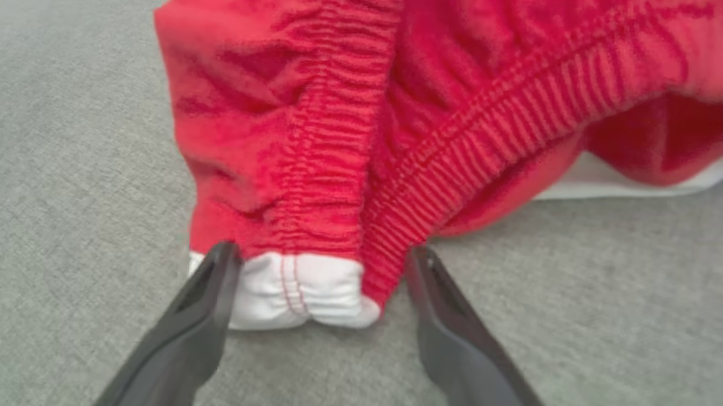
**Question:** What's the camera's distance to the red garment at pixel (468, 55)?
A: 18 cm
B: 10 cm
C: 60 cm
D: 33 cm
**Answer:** B: 10 cm

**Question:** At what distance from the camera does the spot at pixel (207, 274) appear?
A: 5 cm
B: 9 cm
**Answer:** B: 9 cm

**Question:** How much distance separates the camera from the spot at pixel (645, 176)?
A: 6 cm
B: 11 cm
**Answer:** B: 11 cm

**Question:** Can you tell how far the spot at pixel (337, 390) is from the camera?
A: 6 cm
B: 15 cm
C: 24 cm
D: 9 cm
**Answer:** D: 9 cm

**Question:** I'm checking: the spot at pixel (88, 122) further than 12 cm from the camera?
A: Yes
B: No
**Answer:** A: Yes

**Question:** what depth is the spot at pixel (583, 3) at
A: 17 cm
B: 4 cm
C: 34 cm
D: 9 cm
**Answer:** D: 9 cm

